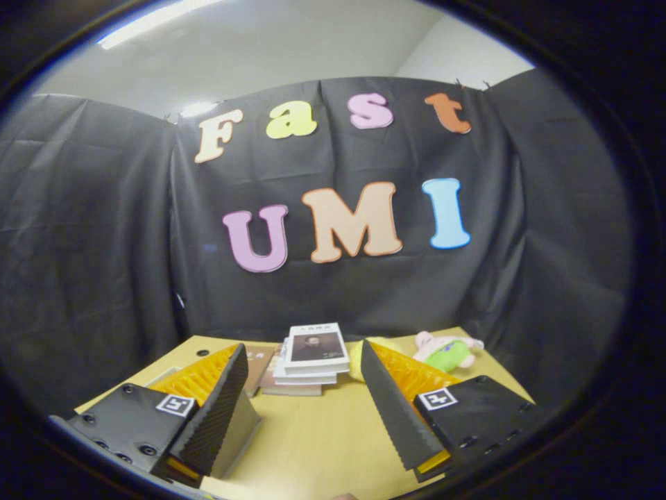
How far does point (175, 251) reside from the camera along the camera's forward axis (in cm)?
94.3

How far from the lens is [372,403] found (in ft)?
1.422

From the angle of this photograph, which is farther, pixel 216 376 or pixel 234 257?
pixel 234 257

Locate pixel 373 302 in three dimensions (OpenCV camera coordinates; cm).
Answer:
(17.4, 24.8, 92.1)

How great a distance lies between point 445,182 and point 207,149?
3.724 feet

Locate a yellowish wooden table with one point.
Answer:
[306, 444]

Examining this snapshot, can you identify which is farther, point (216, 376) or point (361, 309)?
point (361, 309)

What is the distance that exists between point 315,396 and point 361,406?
5.00 inches

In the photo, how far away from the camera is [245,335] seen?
97.5 cm

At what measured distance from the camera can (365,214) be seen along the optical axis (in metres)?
0.885

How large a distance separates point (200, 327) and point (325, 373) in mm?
805

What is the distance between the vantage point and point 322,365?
1.636 ft

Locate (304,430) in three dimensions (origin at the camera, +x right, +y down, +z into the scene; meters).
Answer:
(-0.045, 0.452, 0.344)

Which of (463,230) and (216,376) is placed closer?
(216,376)

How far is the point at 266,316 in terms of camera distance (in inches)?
38.56

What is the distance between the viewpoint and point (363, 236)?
898 mm

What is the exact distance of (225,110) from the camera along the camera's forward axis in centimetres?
90.7

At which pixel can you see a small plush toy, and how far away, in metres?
(447, 351), 0.494 metres

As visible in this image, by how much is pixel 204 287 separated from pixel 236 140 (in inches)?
33.76
